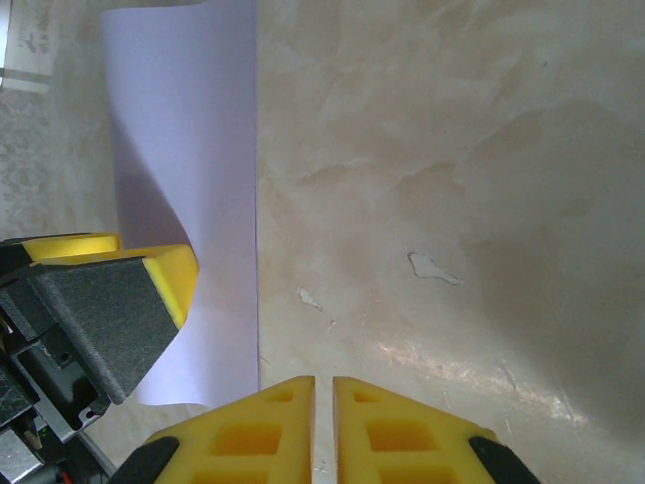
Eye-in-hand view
Q1. you're the gripper. is the paper seen at (179, 63) less than 33 cm from your fingertips? Reply YES or NO.
A1. YES

